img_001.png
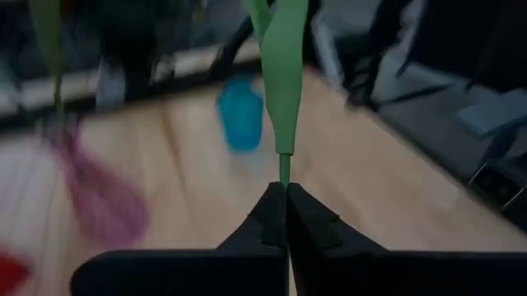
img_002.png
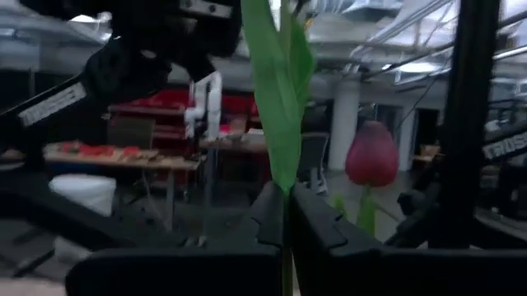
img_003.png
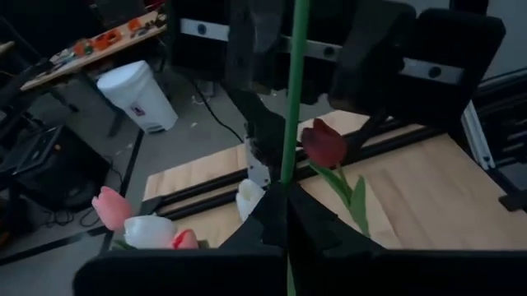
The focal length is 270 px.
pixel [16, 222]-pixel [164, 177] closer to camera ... Pixel [164, 177].
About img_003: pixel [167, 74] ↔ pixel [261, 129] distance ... 129 inches.
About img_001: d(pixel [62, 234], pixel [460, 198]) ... 19 inches.
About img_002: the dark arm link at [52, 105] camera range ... 13 inches.
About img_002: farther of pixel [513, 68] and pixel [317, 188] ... Pixel [513, 68].
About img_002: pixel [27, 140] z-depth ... 14 inches.
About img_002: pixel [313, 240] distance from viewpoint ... 3 inches.
